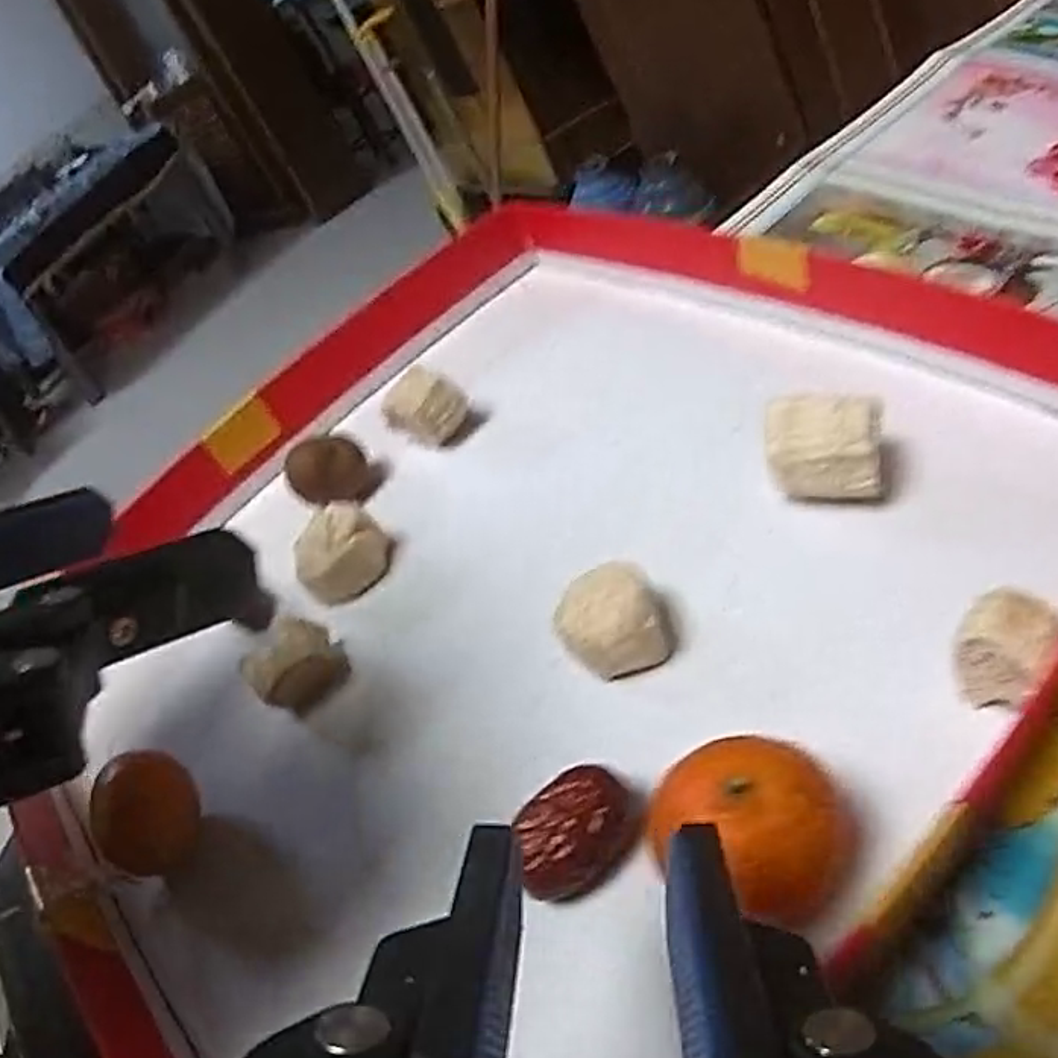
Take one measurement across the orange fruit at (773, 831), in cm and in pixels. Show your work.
Actual size ≈ 3.5 cm
Endpoints: (670, 770), (845, 874)
Size in pixels = √((845 − 670)² + (874 − 770)²) = 204 px
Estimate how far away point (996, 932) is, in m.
0.147
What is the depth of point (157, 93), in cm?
350.9
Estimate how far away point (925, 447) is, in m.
0.221
